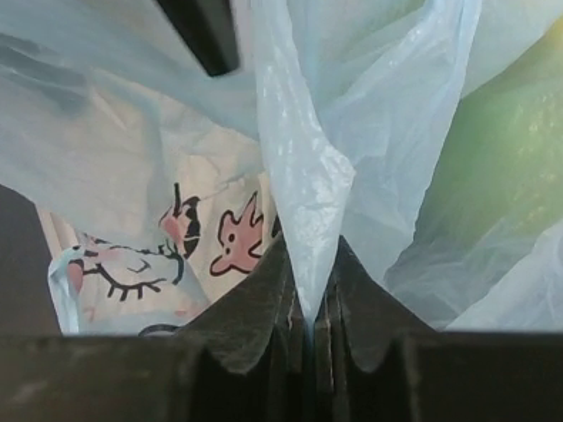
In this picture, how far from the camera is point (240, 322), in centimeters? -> 8.6 centimeters.
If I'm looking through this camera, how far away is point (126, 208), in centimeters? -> 19.3 centimeters.
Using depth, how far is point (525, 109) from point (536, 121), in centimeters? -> 0.8 centimeters.
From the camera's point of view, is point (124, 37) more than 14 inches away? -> No.
